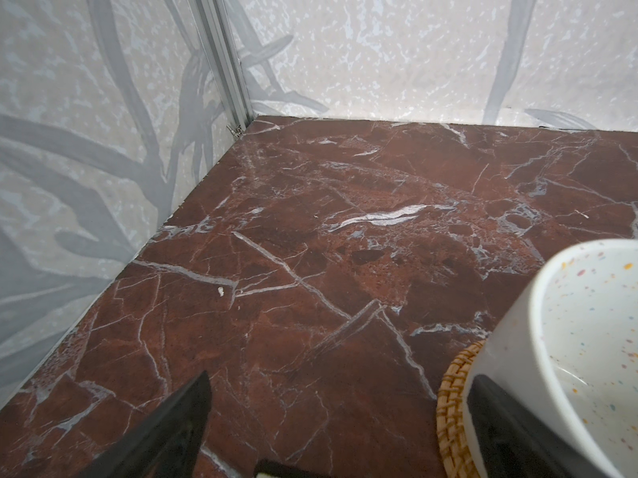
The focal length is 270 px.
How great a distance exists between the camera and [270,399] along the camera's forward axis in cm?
16.6

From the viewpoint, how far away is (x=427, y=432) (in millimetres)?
144

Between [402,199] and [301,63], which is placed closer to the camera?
[402,199]

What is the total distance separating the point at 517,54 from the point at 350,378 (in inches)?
16.07

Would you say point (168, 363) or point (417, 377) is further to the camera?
point (168, 363)

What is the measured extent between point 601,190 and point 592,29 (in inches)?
7.46

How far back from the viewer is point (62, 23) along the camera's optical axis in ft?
0.81

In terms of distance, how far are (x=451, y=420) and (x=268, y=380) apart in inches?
4.26

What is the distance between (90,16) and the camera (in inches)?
10.47

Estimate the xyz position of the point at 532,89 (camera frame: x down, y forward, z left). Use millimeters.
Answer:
(-188, 338, -288)

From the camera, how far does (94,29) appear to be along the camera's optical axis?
0.885ft

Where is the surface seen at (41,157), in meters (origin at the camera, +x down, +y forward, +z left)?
(-0.065, 0.245, 0.232)

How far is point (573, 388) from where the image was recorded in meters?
0.13

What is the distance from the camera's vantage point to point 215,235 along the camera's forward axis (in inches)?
10.49

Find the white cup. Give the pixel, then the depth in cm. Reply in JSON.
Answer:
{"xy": [621, 351], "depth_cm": 10.4}

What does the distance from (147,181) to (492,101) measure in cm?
46.5

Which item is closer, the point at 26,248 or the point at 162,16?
the point at 26,248

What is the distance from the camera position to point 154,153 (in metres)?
0.34
